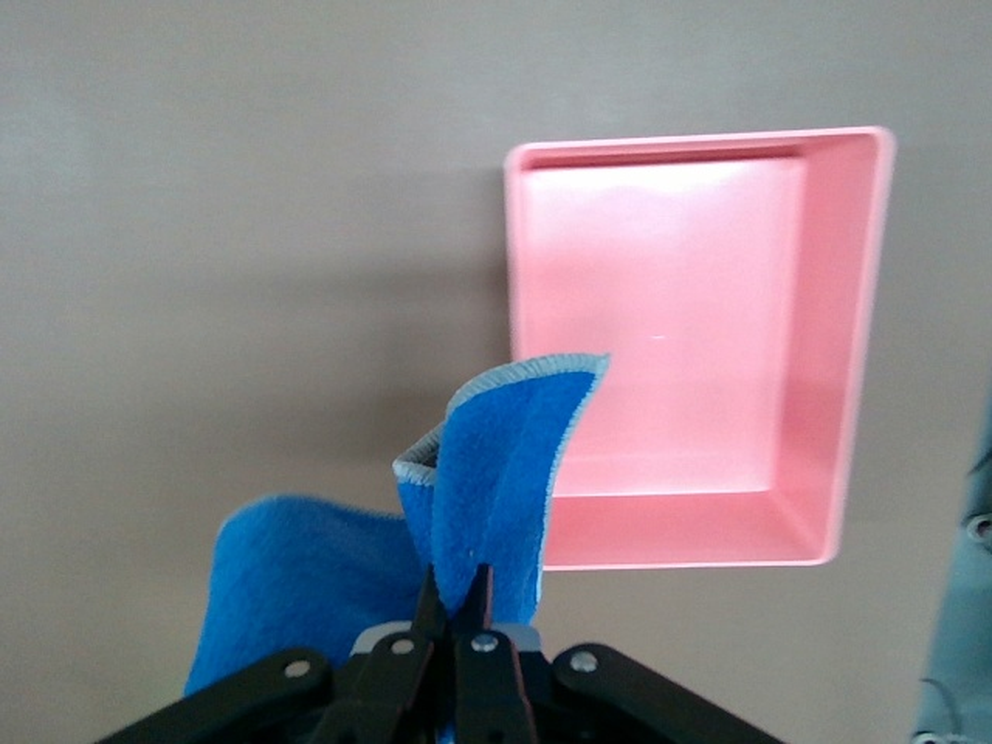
**Question:** Which has the larger depth value, the blue cloth at (312, 569) or the pink bin?
**Answer:** The pink bin.

**Question:** Width across the pink bin, please.
**Answer:** Roughly 10.1 in.

